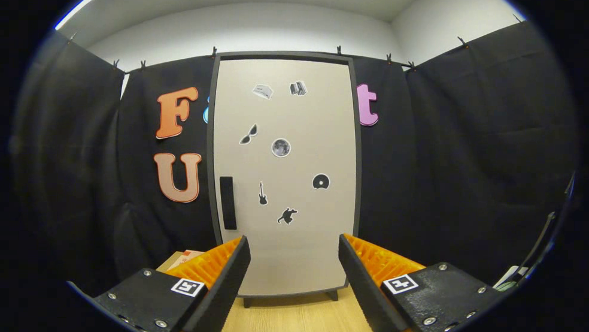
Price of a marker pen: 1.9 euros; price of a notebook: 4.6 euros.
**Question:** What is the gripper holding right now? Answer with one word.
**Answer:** Nothing

**Question:** Which one is deeper in the image, the black matt handle @ column 227, row 202 or the surface at column 422, row 200?
**Answer:** the surface at column 422, row 200

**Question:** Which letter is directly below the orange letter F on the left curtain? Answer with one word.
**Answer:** U

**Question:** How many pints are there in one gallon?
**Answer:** Eight pints

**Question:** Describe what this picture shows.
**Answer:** A gripper with orange fingers faces a pale cabinet door decorated with stickers, with black curtains and colourful letters around it.

**Question:** need distance the black matt handle @ column 227, row 202 to the surface at column 234, row 63
[cm]
**Answer:** approximately 40.3 centimetres

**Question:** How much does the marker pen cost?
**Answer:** The marker pen costs 1.9 euros.

